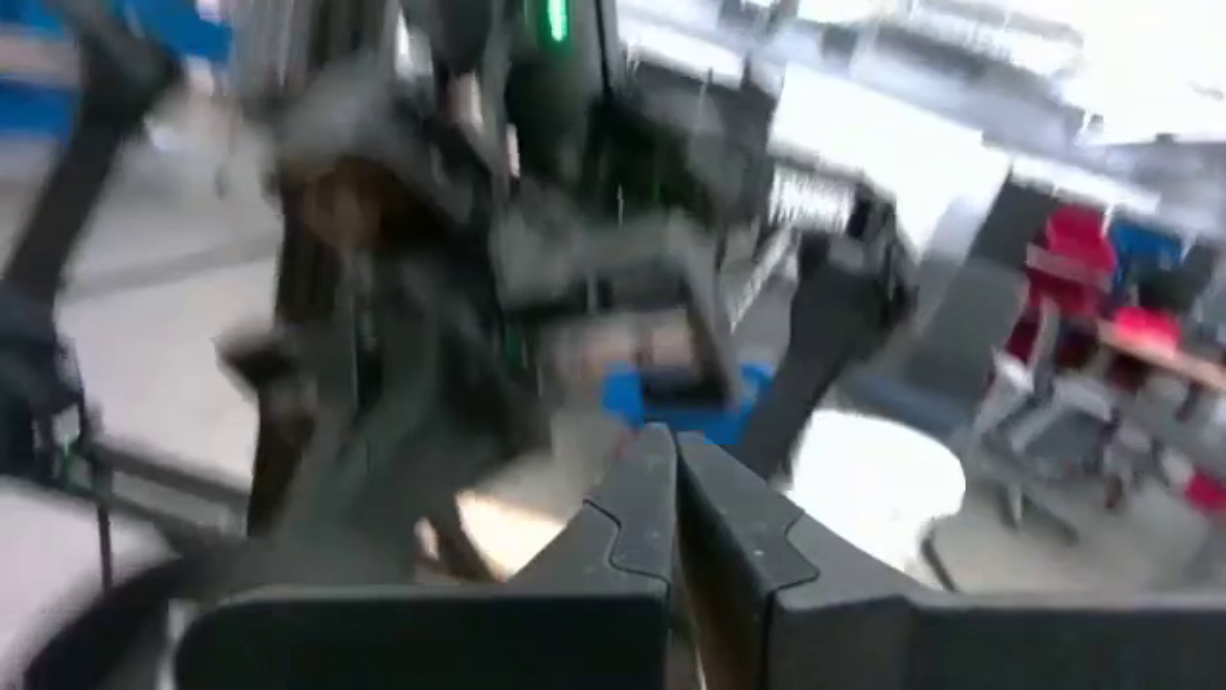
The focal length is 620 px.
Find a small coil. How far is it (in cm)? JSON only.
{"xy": [811, 194], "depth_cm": 37.6}
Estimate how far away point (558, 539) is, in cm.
6.7
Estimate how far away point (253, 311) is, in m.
2.654
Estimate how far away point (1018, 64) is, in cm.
414.8
